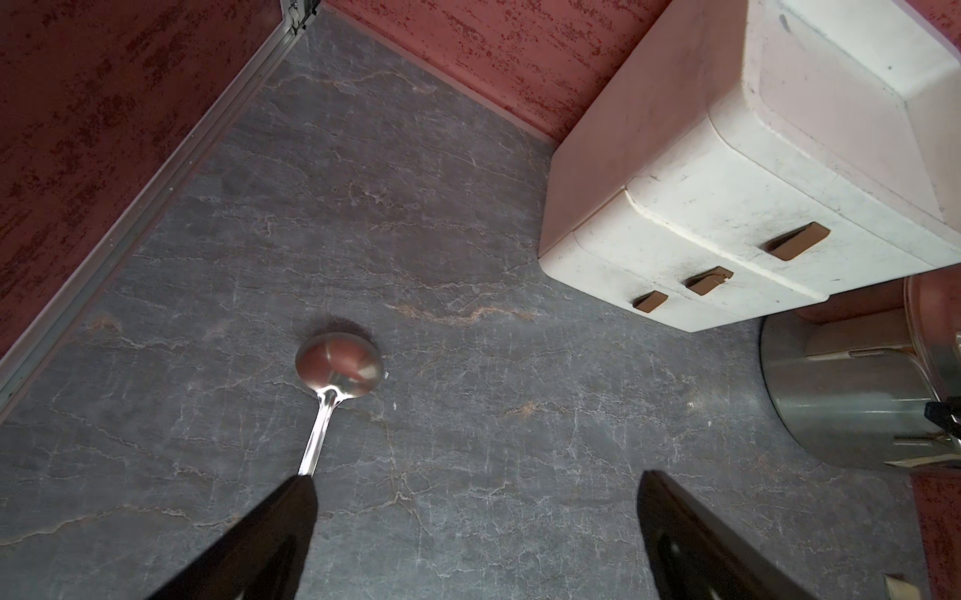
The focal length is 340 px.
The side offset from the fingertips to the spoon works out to 11.7 centimeters left.
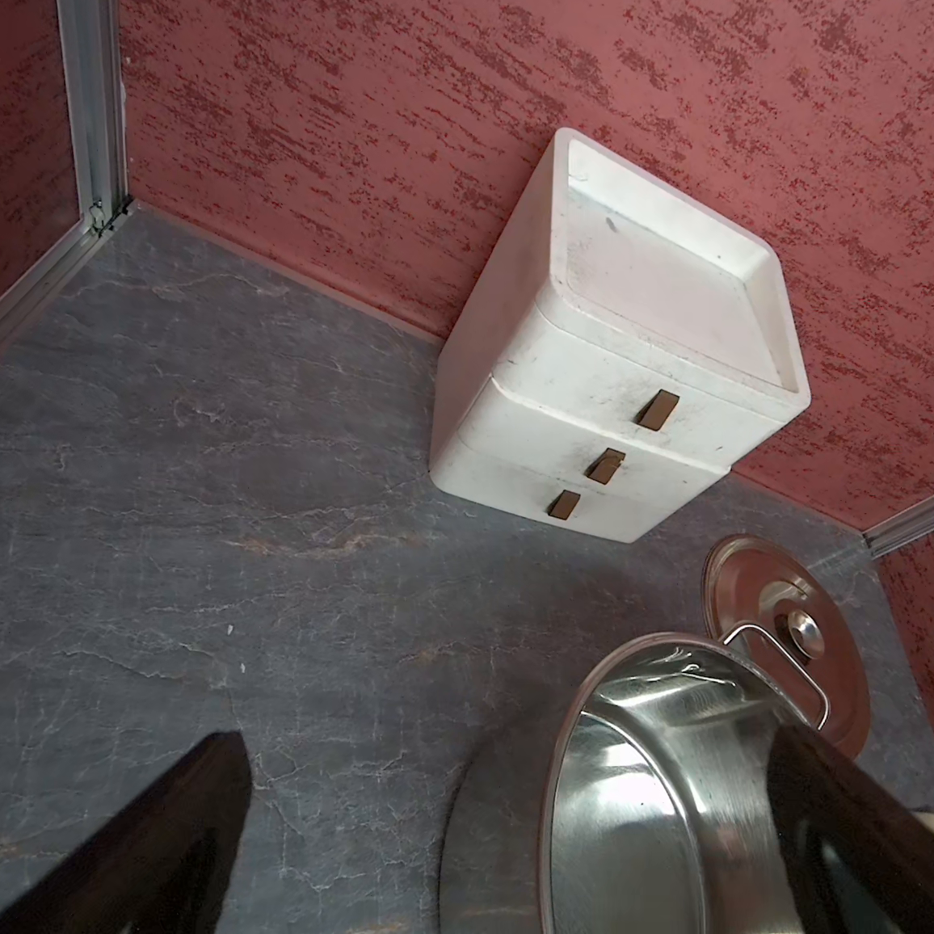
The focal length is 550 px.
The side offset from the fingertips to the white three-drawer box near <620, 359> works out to 8.7 centimeters right.
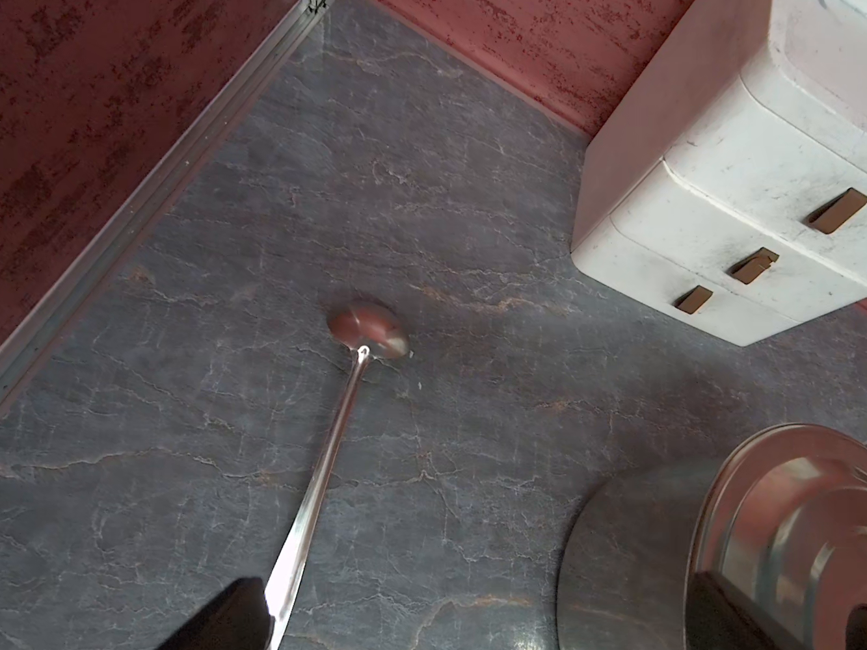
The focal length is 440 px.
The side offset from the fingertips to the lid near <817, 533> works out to 20.6 centimeters right.
